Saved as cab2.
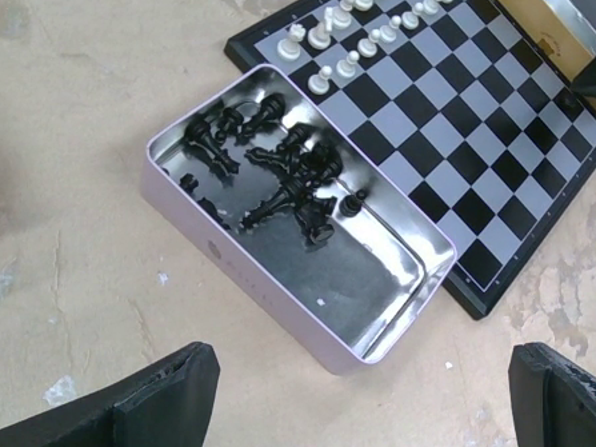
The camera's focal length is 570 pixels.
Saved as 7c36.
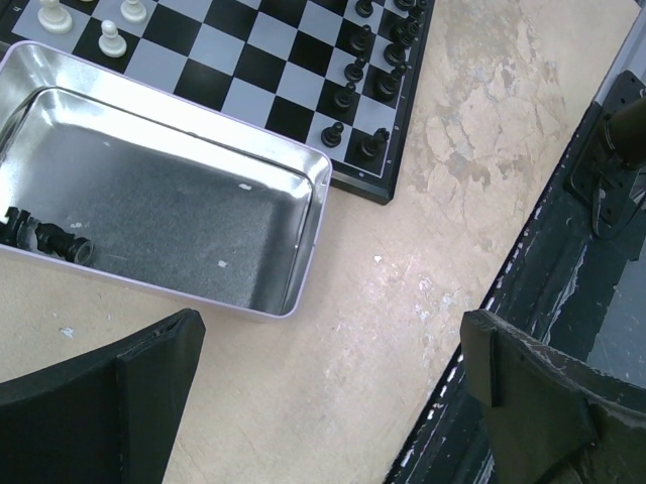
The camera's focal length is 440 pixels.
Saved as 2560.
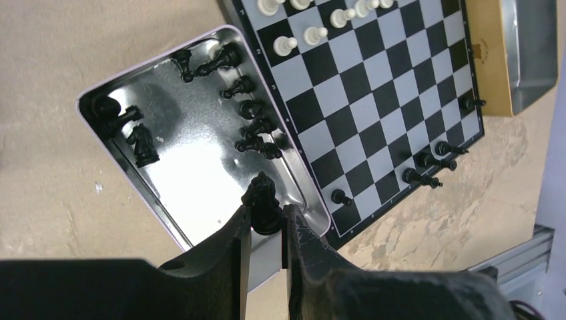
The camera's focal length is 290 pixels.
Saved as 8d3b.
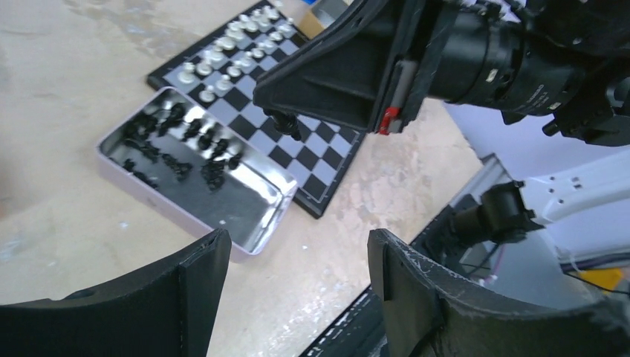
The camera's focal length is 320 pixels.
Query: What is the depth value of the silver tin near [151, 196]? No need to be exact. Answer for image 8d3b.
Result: Somewhere near 32 cm.
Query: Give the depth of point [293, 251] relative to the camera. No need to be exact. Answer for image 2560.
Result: It's about 9 cm away.
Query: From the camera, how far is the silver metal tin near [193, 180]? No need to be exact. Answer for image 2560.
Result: Estimated at 25 cm.
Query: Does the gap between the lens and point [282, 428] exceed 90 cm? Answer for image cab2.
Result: No.
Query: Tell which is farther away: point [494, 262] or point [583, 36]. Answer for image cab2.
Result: I'd go with point [583, 36].
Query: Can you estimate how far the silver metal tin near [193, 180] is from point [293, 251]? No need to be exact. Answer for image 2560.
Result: ~18 cm
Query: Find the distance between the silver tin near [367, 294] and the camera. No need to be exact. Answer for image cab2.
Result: Its depth is about 41 cm.
